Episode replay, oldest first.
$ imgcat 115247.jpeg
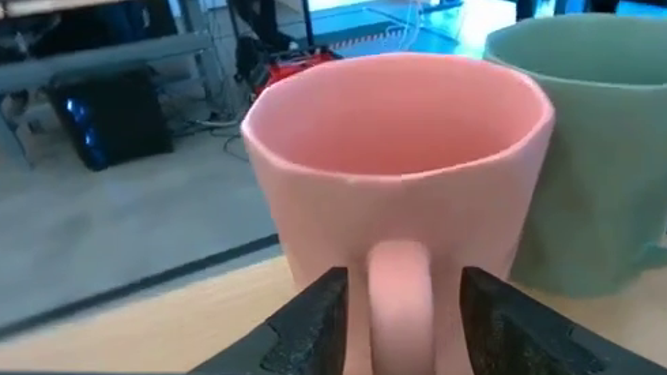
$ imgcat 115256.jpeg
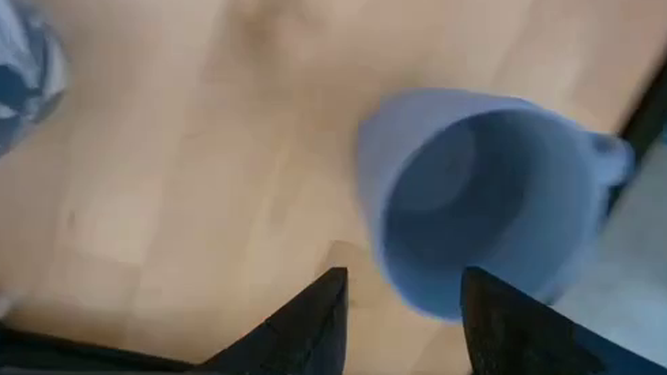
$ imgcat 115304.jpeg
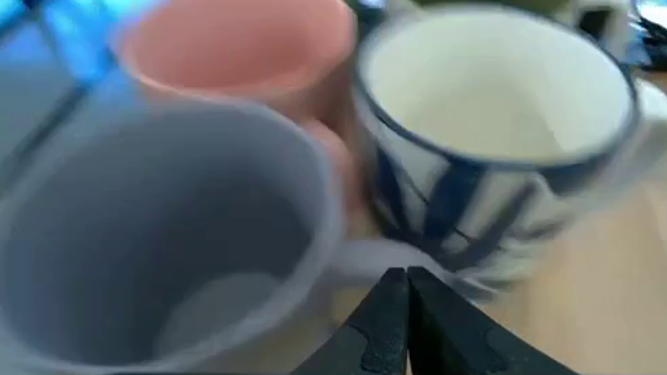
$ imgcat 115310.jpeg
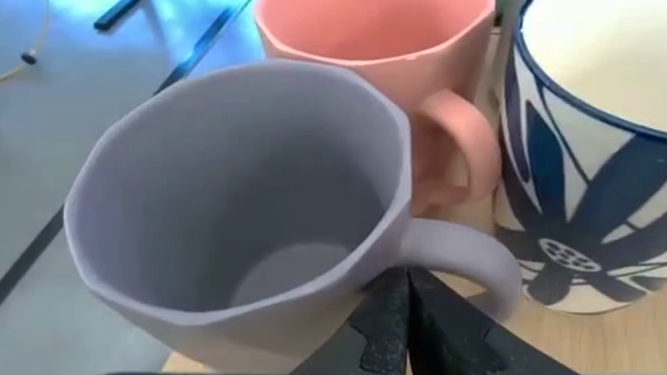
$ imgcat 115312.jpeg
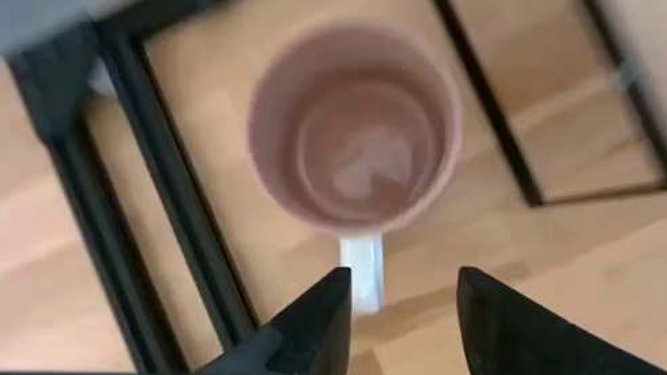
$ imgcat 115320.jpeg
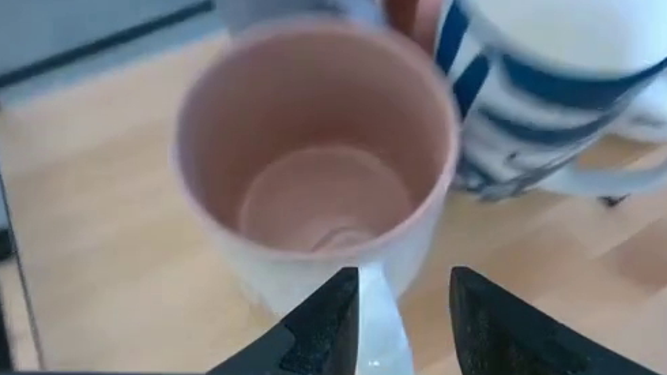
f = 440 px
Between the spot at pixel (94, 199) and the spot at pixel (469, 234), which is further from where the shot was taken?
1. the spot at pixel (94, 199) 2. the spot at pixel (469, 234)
2.
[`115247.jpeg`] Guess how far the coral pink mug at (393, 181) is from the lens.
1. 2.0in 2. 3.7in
2.
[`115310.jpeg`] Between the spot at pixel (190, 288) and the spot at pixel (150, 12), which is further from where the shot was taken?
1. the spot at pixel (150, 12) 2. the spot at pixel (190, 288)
1.
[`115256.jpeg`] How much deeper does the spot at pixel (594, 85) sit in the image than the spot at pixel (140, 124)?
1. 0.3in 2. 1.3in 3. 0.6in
2.
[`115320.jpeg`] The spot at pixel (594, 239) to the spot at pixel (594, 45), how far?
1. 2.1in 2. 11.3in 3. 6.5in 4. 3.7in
2.
